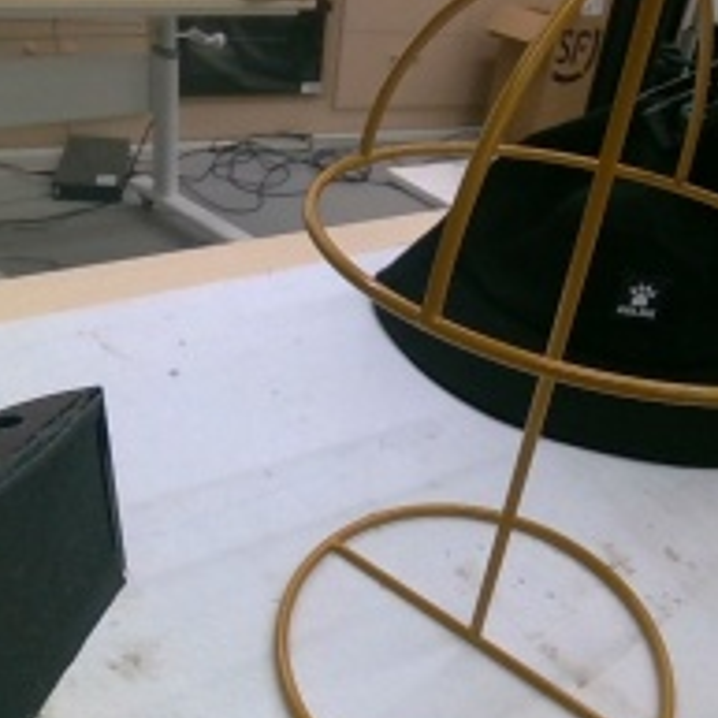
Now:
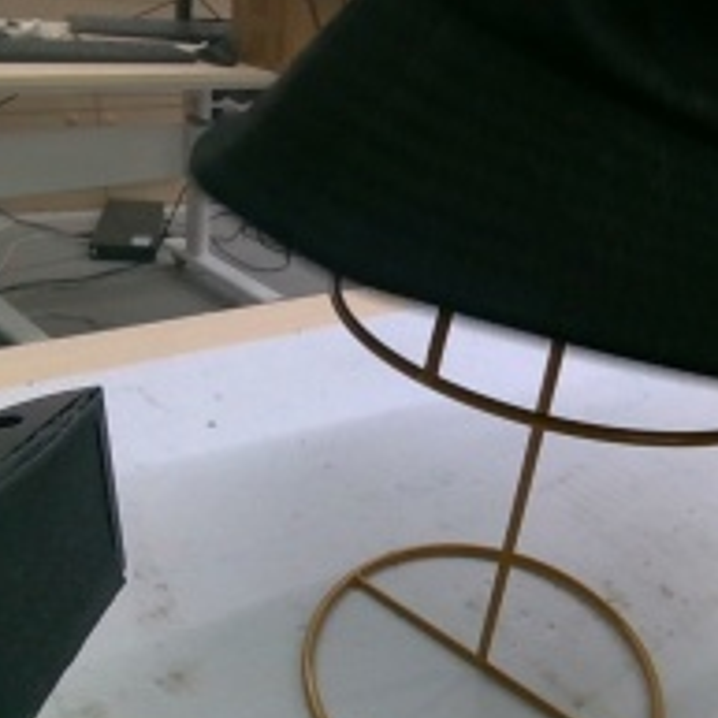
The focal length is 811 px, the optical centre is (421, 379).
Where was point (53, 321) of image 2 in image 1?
[12, 263]
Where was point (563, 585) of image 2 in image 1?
[564, 550]
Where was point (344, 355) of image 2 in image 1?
[321, 298]
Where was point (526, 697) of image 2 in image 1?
[524, 676]
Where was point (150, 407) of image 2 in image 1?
[106, 353]
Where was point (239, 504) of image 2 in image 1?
[205, 461]
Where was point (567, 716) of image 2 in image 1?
[570, 696]
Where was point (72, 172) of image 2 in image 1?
[30, 106]
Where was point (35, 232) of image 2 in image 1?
out of view
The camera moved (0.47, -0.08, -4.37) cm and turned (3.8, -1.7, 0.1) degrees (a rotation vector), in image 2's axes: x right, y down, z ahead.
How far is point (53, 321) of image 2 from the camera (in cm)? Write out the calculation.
Match in image 1: (12, 263)
Lens distortion: small
Without the rotation = (12, 263) rotated by (-3.8, 1.7, -0.1) degrees = (44, 319)
Disparity in x = 44 - 53 = -9 px, too small to triangulate
Depth by eye ≈ 198.1 cm
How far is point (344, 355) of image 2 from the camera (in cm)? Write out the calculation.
Match in image 1: (321, 298)
Lens distortion: small
Without the rotation = (321, 298) rotated by (-3.8, 1.7, -0.1) degrees = (346, 352)
Disparity in y = 352 - 355 = -3 px, too small to triangulate
Depth by eye ≈ 61.5 cm
